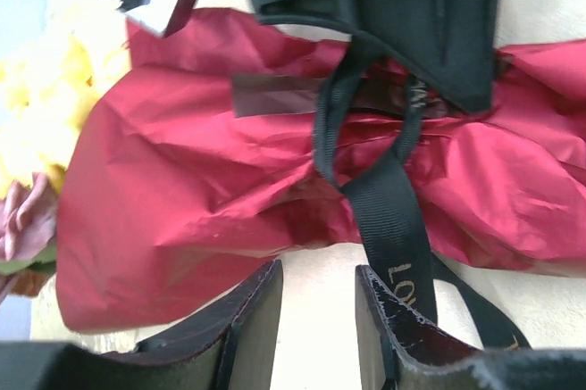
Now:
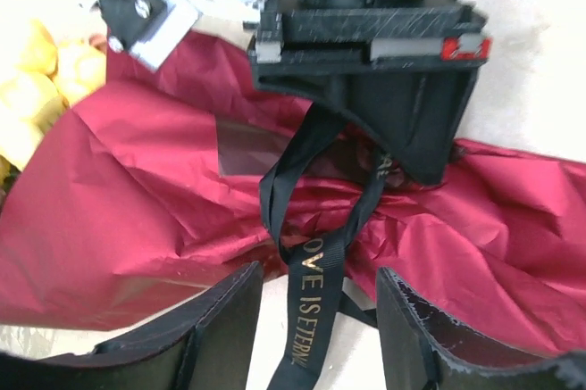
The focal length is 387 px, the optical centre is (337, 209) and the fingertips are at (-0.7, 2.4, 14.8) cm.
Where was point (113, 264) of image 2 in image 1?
[152, 236]
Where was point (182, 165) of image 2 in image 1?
[208, 131]
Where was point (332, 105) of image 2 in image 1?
[344, 26]
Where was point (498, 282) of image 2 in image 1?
[582, 186]
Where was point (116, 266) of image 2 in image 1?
[156, 237]
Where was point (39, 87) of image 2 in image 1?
[76, 90]
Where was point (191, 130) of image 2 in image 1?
[212, 96]
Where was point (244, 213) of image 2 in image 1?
[276, 169]
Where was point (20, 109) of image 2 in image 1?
[62, 113]
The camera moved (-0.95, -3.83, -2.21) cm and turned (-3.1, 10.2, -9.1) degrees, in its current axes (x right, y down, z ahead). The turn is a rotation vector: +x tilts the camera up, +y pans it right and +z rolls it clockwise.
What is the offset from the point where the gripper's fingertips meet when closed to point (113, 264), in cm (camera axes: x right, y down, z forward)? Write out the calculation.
In image 1: (152, 236)
Lens distortion: small
Corrected for the turn = (152, 236) rotated by (3.1, -10.2, 9.1) degrees = (58, 178)
Shift in y = 178 − 264 = -86 px
Pixels from centre = 178 − 209 = -31 px
Depth = (focal length × move down − pixels from centre × move ahead) ÷ shift = (387 × (-3.83) − (-31) × (-2.21)) ÷ (-86) = (-1482.21 − 68.51) ÷ (-86) = -1550.72 ÷ (-86) = 18.0 cm
Right of the camera = (x − centre x) × depth ÷ focal length = (113 − 337) × 18.0 ÷ 387 = -10.4 cm
Down from the camera = (y − centre y) × depth ÷ focal length = (264 − 209) × 18.0 ÷ 387 = 2.6 cm
Offset = (right, down, depth) − fingertips = (-10.4, 2.6, 18.0) − (-0.7, 2.4, 14.8) = (-9.7, 0.2, 3.2) cm
Between the fingers? no
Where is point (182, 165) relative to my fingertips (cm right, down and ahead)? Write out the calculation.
In image 1: (208, 131)
Lens distortion: small
Corrected for the turn = (208, 131) rotated by (3.1, -10.2, 9.1) degrees = (141, 75)
Shift in y = 75 − 165 = -90 px
Pixels from centre = 75 − 209 = -134 px
Depth = (focal length × move down − pixels from centre × move ahead) ÷ shift = (387 × (-3.83) − (-134) × (-2.21)) ÷ (-90) = (-1482.21 − 296.14) ÷ (-90) = -1778.35 ÷ (-90) = 19.8 cm
Right of the camera = (x − centre x) × depth ÷ focal length = (182 − 337) × 19.8 ÷ 387 = -7.9 cm
Down from the camera = (y − centre y) × depth ÷ focal length = (165 − 209) × 19.8 ÷ 387 = -2.3 cm
Offset = (right, down, depth) − fingertips = (-7.9, -2.3, 19.8) − (-0.7, 2.4, 14.8) = (-7.2, -4.7, 5.0) cm
Between the fingers? no
